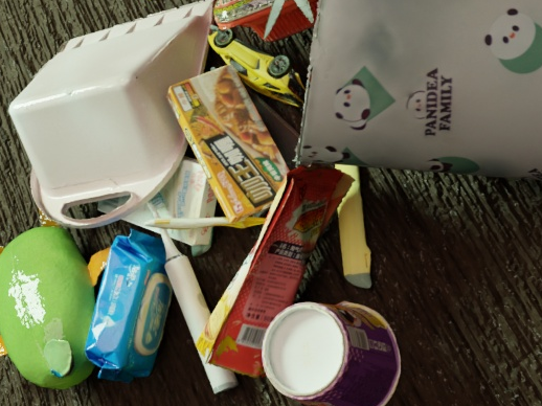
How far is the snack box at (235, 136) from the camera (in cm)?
97.9
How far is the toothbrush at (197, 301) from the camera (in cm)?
98.1
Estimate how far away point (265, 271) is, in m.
0.869
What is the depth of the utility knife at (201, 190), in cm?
102.9
